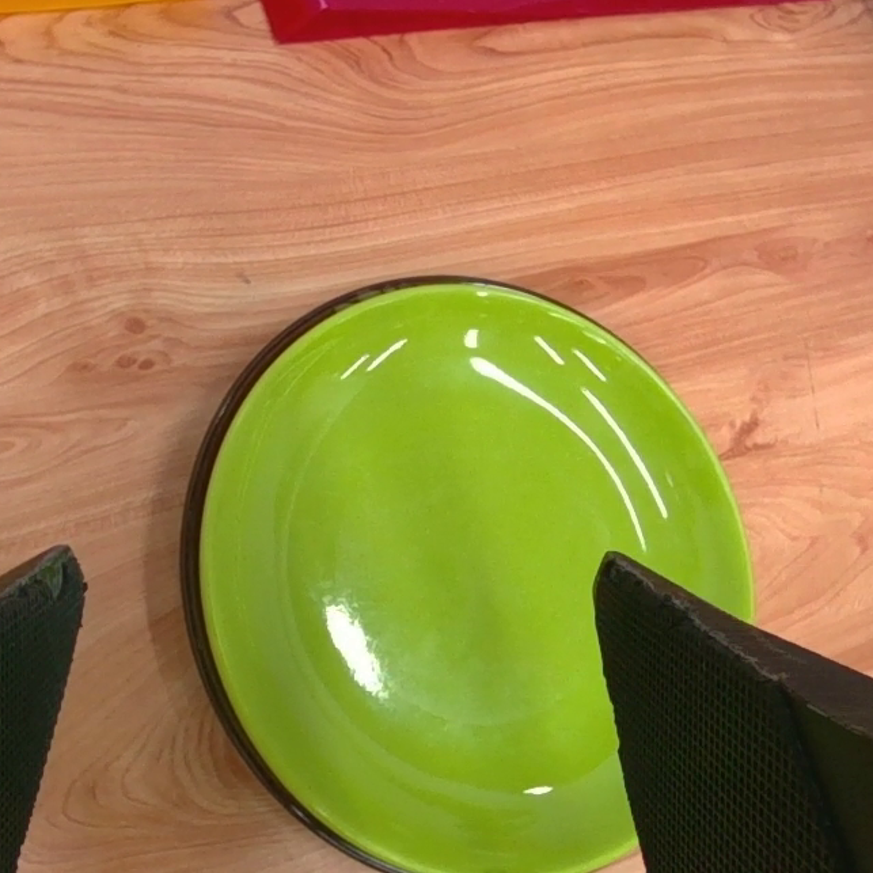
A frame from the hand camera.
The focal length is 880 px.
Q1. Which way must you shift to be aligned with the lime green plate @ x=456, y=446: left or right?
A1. Right

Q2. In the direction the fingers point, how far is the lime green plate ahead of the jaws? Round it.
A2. Around 8 centimetres

